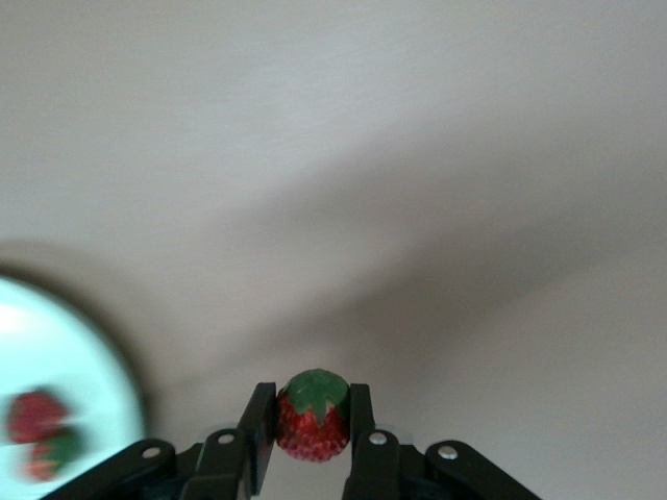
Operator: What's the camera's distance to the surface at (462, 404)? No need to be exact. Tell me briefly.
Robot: Close to 26 cm.
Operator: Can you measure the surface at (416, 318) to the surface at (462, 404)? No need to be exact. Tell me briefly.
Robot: Looks like 7 cm.
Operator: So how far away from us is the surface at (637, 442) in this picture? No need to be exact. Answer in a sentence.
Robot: It's roughly 26 cm from the lens.
